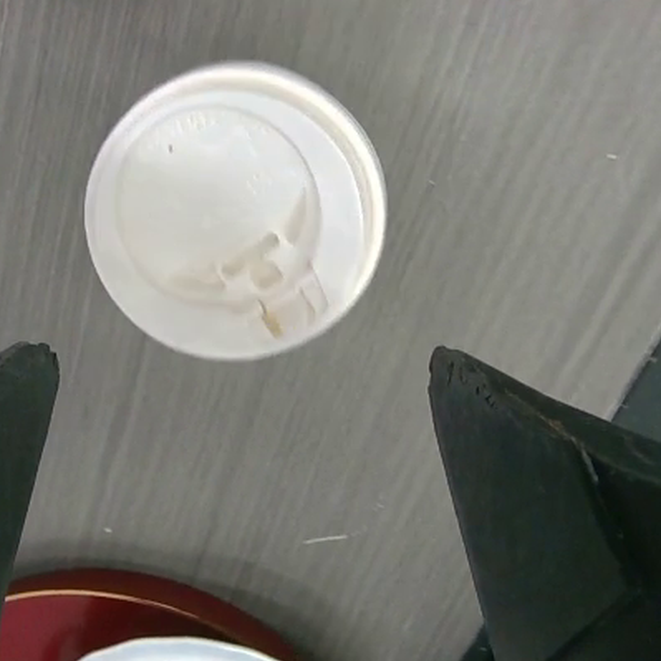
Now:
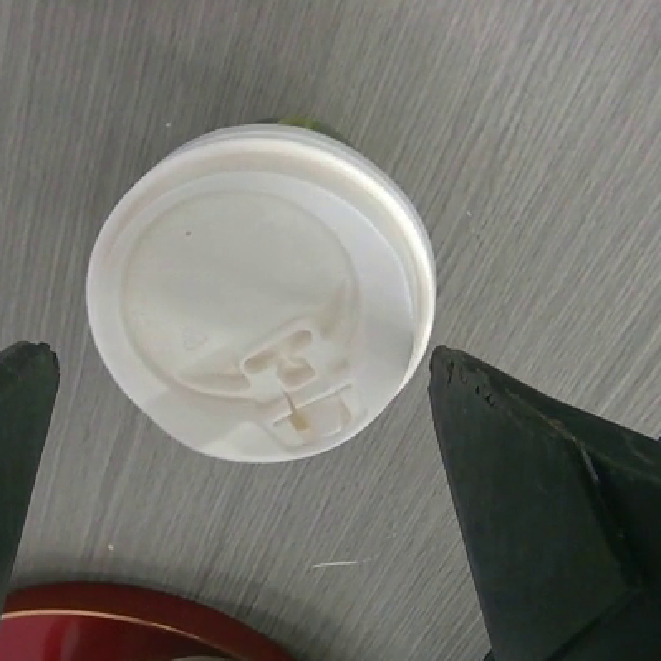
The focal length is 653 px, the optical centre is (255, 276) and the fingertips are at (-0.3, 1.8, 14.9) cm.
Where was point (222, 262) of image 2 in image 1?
[201, 175]
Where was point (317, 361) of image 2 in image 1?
[284, 265]
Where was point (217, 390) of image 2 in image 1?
[200, 294]
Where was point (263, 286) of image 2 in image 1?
[236, 196]
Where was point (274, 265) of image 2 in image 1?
[245, 177]
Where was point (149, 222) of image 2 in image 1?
[137, 140]
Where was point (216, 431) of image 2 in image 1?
[199, 331]
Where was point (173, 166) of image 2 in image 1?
[160, 94]
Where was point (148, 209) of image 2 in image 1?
[138, 129]
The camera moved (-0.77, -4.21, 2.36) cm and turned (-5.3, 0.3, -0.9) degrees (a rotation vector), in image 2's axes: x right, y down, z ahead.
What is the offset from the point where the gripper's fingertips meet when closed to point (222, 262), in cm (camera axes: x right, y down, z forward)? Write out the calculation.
In image 1: (201, 175)
Lens distortion: small
Corrected for the turn = (201, 175) rotated by (5.3, -0.3, 0.9) degrees = (199, 111)
Shift in y = 111 − 262 = -151 px
Pixels from centre = 111 − 276 = -165 px
Depth = (focal length × move down − pixels from centre × move ahead) ÷ shift = (653 × (-4.21) − (-165) × 2.36) ÷ (-151) = (-2749.13 − (-389.4)) ÷ (-151) = -2359.73 ÷ (-151) = 15.6 cm
Right of the camera = (x − centre x) × depth ÷ focal length = (222 − 255) × 15.6 ÷ 653 = -0.8 cm
Down from the camera = (y − centre y) × depth ÷ focal length = (262 − 276) × 15.6 ÷ 653 = -0.3 cm
Offset = (right, down, depth) − fingertips = (-0.8, -0.3, 15.6) − (-0.3, 1.8, 14.9) = (-0.5, -2.1, 0.7) cm
Would closing now pinch that exact spot? no
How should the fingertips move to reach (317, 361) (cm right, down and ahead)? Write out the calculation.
In image 1: (284, 265)
Lens distortion: small
Corrected for the turn = (284, 265) rotated by (5.3, -0.3, 0.9) degrees = (281, 205)
Shift in y = 205 − 361 = -156 px
Pixels from centre = 205 − 276 = -71 px
Depth = (focal length × move down − pixels from centre × move ahead) ÷ shift = (653 × (-4.21) − (-71) × 2.36) ÷ (-156) = (-2749.13 − (-167.56)) ÷ (-156) = -2581.57 ÷ (-156) = 16.5 cm
Right of the camera = (x − centre x) × depth ÷ focal length = (317 − 255) × 16.5 ÷ 653 = 1.6 cm
Down from the camera = (y − centre y) × depth ÷ focal length = (361 − 276) × 16.5 ÷ 653 = 2.1 cm
Offset = (right, down, depth) − fingertips = (1.6, 2.1, 16.5) − (-0.3, 1.8, 14.9) = (1.9, 0.3, 1.6) cm
Would closing now pinch that exact spot? maybe
